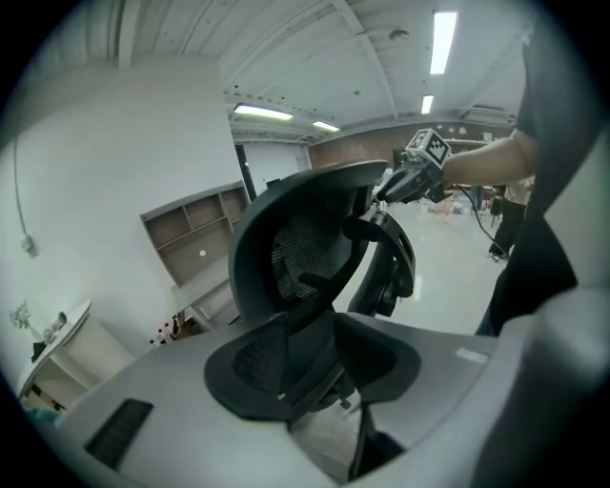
Prompt: Please give distance of the spot at pixel (258,150) from the spot at pixel (235,220).
1. 3.90 metres
2. 5.86 metres
Response: 1

Prompt: The spot at pixel (259,132) is how far from the camera?
1. 1.03 metres
2. 3.49 metres
3. 2.33 metres
4. 1.55 metres
Response: 2

Prompt: When you look at this picture and think about how far things are from the camera, which would you say is nearer, the spot at pixel (341,114) or the spot at pixel (186,270)?
1. the spot at pixel (341,114)
2. the spot at pixel (186,270)
Response: 2

Prompt: i need the depth for the spot at pixel (258,150)
1. 7.30 metres
2. 3.97 metres
3. 24.64 metres
4. 13.41 metres
Response: 2

Prompt: How far are the spot at pixel (341,114) and the spot at pixel (259,132) from each other?
1. 1.41 metres
2. 2.43 metres
3. 0.82 metres
Response: 2

Prompt: For this image, is the camera closer to the spot at pixel (371,149) or not, when compared with the spot at pixel (235,220)?
1. No
2. Yes
Response: 1

Prompt: The spot at pixel (371,149) from the spot at pixel (321,127), distance?
1. 1.85 metres
2. 0.90 metres
Response: 1

Prompt: At what distance from the camera does the spot at pixel (321,127) appear?
1. 2.57 metres
2. 4.10 metres
Response: 2

